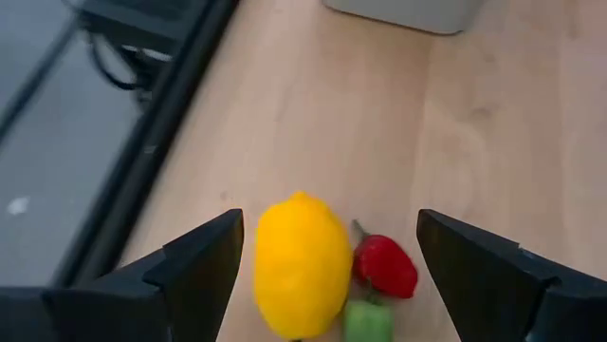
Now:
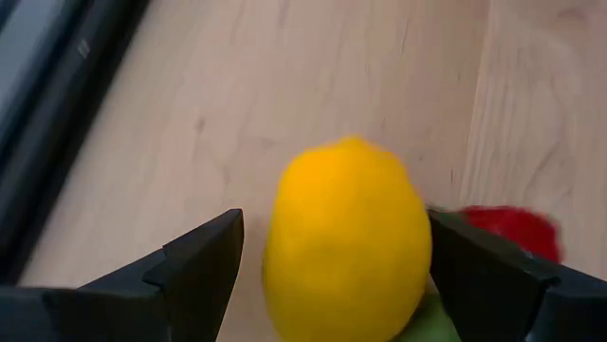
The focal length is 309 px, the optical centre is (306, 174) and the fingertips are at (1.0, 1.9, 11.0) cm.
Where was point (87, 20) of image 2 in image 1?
[151, 133]
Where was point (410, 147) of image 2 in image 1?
[367, 207]
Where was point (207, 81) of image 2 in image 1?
[228, 164]
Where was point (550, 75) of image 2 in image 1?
[467, 154]
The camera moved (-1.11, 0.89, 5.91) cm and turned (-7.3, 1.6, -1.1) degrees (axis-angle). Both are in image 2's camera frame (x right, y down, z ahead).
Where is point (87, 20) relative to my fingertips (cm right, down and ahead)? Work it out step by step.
In image 1: (151, 133)
Lens distortion: small
Corrected for the turn = (151, 133) rotated by (7.3, -1.6, 1.1) degrees = (137, 88)
Parallax in y = 88 − 20 = 68 px
Pixels from centre = 88 − 174 = -86 px
Depth = (focal length × move down − pixels from centre × move ahead) / parallax = (309 × 0.89 − (-86) × 5.91) / 68 = (275.01 − (-508.26)) / 68 = 783.27 / 68 = 11.5 cm
Right of the camera ≈ -8.3 cm
Down from the camera ≈ -5.8 cm
Offset = (right, down, depth) − fingertips = (-8.3, -5.8, 11.5) − (1.0, 1.9, 11.0) = (-9.3, -7.7, 0.5) cm
Would closing now pinch that exact spot? no
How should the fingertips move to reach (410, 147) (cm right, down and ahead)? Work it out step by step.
In image 1: (367, 207)
Lens distortion: small
Corrected for the turn = (367, 207) rotated by (7.3, -1.6, 1.1) degrees = (357, 169)
Parallax in x = 357 − 410 = -53 px
Pixels from centre = 357 − 306 = 51 px
Depth = (focal length × move right − pixels from centre × move ahead) / parallax = (309 × (-1.11) − 51 × 5.91) / (-53) = (-342.99 − 301.41) / (-53) = -644.4 / (-53) = 12.2 cm
Right of the camera = (x − centre x) × depth / focal length = (410 − 306) × 12.2 / 309 = 4.1 cm
Down from the camera = (y − centre y) × depth / focal length = (147 − 174) × 12.2 / 309 = -1.1 cm
Offset = (right, down, depth) − fingertips = (4.1, -1.1, 12.2) − (1.0, 1.9, 11.0) = (3.1, -3.0, 1.2) cm
Would closing now pinch that exact spot? no
